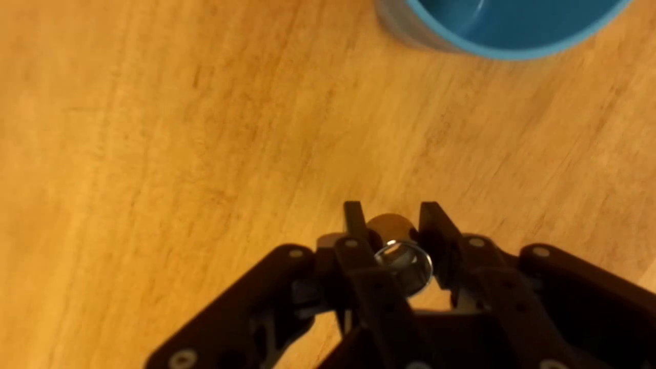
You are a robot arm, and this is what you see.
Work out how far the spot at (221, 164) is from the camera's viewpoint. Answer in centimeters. approx. 19.7 centimeters
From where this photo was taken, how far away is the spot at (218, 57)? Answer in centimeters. approx. 18.3 centimeters
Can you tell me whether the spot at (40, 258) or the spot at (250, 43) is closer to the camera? the spot at (250, 43)
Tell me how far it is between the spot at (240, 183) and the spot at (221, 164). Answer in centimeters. approx. 1.4 centimeters
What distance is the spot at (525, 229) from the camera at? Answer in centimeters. approx. 20.9 centimeters
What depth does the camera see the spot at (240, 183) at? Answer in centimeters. approx. 20.0 centimeters
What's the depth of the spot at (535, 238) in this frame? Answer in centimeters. approx. 21.1 centimeters
